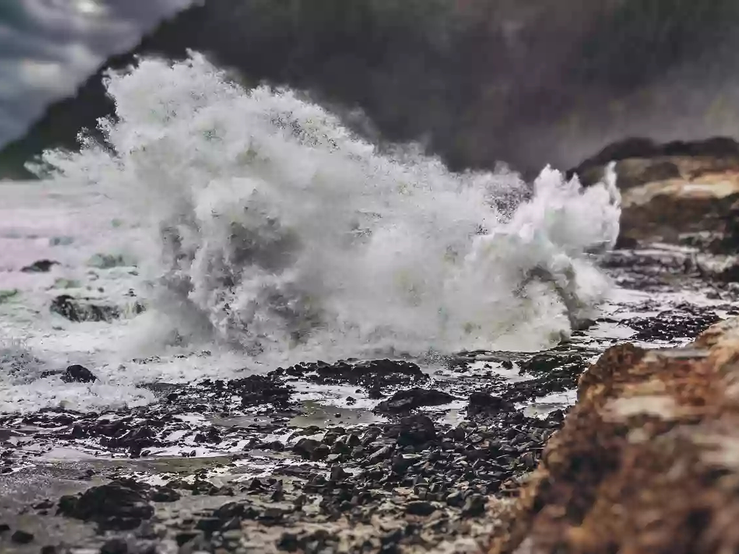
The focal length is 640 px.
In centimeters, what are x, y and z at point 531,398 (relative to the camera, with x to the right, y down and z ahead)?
(125, 94, 486)

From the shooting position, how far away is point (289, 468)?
138 inches

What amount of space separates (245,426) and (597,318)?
568cm

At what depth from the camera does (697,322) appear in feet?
26.2

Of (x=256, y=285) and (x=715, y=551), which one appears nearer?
(x=715, y=551)

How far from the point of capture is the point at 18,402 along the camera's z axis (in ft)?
16.6

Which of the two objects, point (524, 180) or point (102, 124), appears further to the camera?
point (524, 180)

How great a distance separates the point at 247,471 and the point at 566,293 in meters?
6.00

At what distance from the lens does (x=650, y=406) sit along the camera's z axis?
1.81 m

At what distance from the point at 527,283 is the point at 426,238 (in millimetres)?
1493

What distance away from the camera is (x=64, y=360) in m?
6.29

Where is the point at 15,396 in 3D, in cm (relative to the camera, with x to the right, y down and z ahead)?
(-283, 96, 524)

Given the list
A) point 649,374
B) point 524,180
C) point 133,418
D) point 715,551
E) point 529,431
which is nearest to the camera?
point 715,551

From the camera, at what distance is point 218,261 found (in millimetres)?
7197

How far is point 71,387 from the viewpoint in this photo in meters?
5.42

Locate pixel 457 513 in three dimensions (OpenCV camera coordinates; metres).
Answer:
(0.37, 0.99, 2.64)

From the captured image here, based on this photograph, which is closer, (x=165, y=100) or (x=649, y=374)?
(x=649, y=374)

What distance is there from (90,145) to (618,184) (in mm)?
15285

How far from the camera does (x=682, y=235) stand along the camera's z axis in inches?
694

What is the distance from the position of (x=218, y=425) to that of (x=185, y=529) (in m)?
1.81

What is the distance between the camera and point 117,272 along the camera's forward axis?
1043 cm

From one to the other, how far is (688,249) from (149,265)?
14.1m

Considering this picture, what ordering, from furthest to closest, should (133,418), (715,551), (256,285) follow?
(256,285), (133,418), (715,551)
